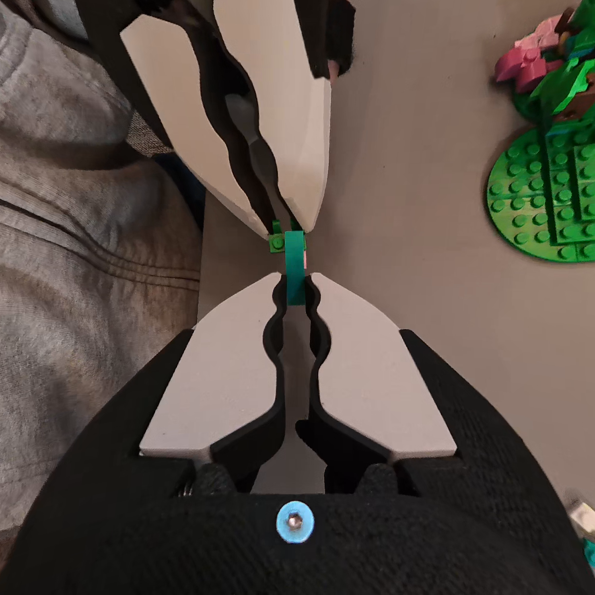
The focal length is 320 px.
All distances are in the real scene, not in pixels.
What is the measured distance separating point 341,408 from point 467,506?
0.092ft

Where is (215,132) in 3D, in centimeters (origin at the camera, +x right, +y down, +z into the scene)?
(-3.1, -6.3, 12.3)

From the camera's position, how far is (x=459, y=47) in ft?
0.534

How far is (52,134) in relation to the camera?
0.546ft

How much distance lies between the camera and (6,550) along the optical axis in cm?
107.3

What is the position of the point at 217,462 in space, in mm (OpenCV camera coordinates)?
(-16, 33, 64)

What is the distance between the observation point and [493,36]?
159 mm

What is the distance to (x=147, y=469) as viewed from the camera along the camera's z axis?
61 mm

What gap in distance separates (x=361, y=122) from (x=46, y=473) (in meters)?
0.235

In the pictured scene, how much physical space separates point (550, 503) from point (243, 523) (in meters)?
0.052

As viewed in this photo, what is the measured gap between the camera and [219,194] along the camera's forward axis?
13.7 centimetres

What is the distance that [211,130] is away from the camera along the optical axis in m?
0.123

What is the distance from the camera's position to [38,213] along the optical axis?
0.146 m

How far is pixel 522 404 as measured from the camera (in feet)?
0.464

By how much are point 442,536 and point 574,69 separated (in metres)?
0.157

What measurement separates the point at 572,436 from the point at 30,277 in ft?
0.820

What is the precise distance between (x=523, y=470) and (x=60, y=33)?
0.327 meters

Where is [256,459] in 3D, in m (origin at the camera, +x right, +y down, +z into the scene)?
(-0.009, 0.036, 0.073)
